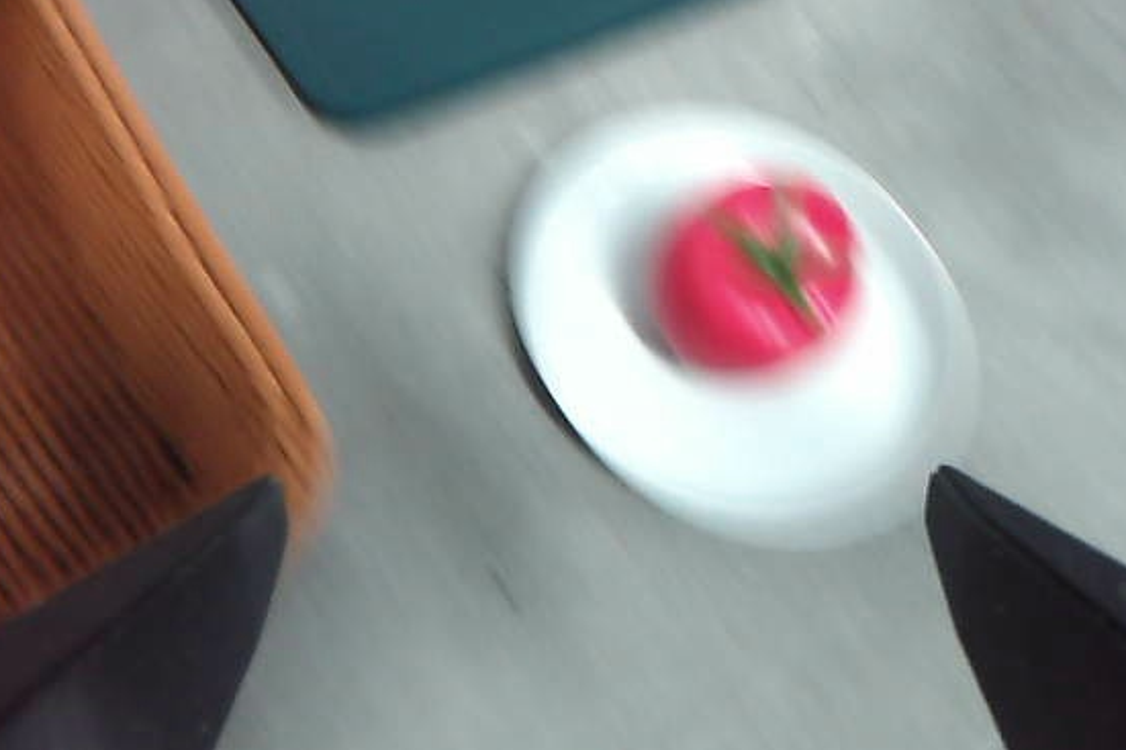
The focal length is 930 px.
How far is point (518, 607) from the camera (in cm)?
30.5
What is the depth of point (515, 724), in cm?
28.8
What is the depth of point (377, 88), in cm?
39.4
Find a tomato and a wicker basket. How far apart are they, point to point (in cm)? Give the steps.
Tomato: pixel (755, 283), depth ≈ 32.0 cm
Wicker basket: pixel (125, 387), depth ≈ 29.7 cm
Difference in the image plane ≈ 20.7 cm
Depth difference = 32.0 - 29.7 = 2.3 cm
Distance = √(difference in the image plane² + depth difference²) = √(20.7² + 2.3²) = 20.8 cm
